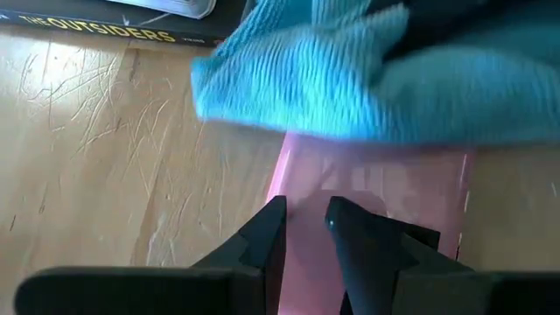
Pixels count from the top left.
Operator: gripper has to go right for the pink phone located at (x=367, y=187)?
[1] No [2] Yes
Robot: [2] Yes
Operator: In the camera on the hand, the pink phone located at (x=367, y=187) is how much up or down from the gripper center line?
Robot: Up by 0.9cm
